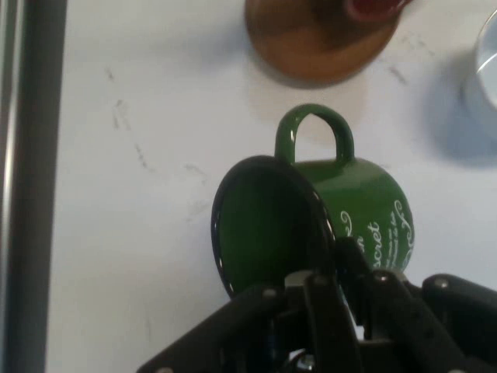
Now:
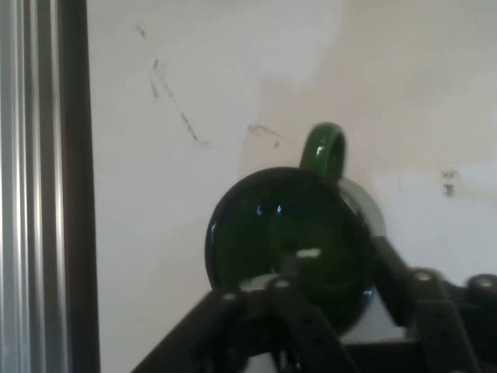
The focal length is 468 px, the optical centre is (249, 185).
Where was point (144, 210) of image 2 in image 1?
[111, 213]
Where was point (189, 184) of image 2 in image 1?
[149, 201]
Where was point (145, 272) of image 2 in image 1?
[106, 257]
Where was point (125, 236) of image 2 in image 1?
[93, 229]
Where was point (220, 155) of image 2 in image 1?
[174, 185]
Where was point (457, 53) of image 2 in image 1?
[331, 154]
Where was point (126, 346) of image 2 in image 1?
[84, 309]
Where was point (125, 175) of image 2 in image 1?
[99, 185]
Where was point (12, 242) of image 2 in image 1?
out of view
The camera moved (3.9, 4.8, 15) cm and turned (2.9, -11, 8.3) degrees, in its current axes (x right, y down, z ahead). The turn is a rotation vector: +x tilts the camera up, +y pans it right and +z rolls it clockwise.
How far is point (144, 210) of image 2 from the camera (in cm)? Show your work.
Match in image 1: (111, 213)
Lens distortion: small
With the camera's turn undone = (111, 213) rotated by (-2.9, 11, -8.3) degrees = (211, 248)
Shift in x = 211 − 144 = 67 px
Pixels from centre = 211 − 249 = -38 px
Depth = (focal length × move right − pixels from centre × move ahead) ÷ shift = (468 × 3.9 − (-38) × 15) ÷ 67 = (1825.2 − (-570)) ÷ 67 = 2395.2 ÷ 67 = 35.7 cm
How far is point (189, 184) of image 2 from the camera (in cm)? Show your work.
Match in image 1: (149, 201)
Lens distortion: small
With the camera's turn undone = (149, 201) rotated by (-2.9, 11, -8.3) degrees = (245, 232)
Shift in x = 245 − 189 = 56 px
Pixels from centre = 245 − 249 = -4 px
Depth = (focal length × move right − pixels from centre × move ahead) ÷ shift = (468 × 3.9 − (-4) × 15) ÷ 56 = (1825.2 − (-60)) ÷ 56 = 1885.2 ÷ 56 = 33.7 cm
